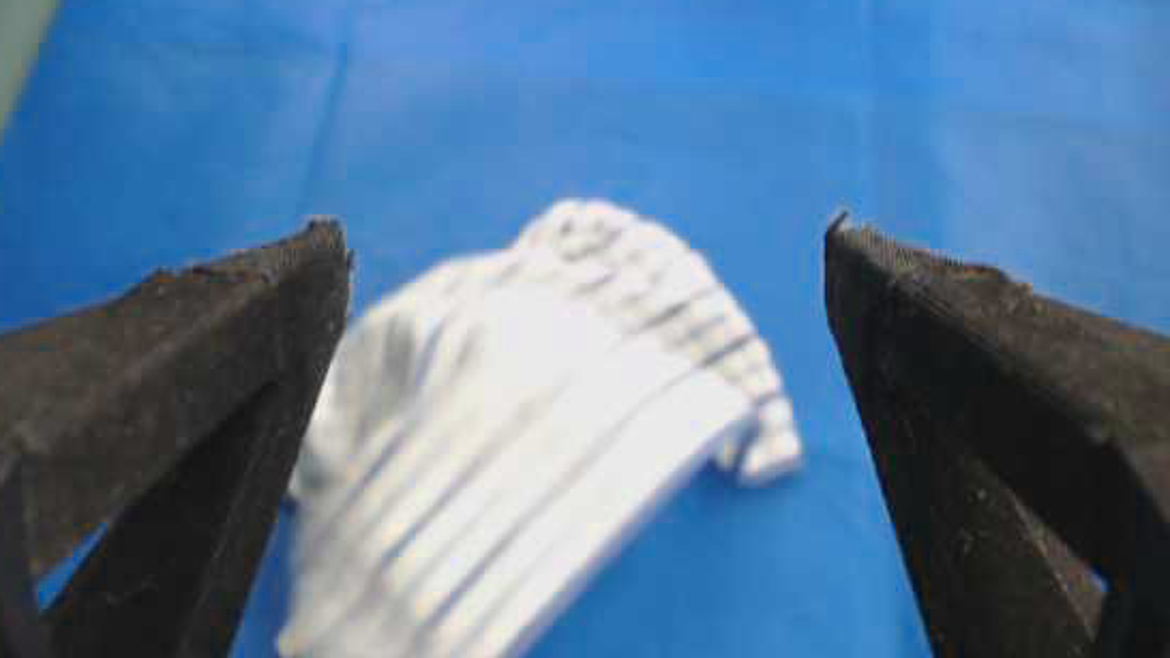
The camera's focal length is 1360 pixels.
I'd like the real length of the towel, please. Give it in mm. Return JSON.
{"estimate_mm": 218}

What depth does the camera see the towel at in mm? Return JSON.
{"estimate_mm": 554}

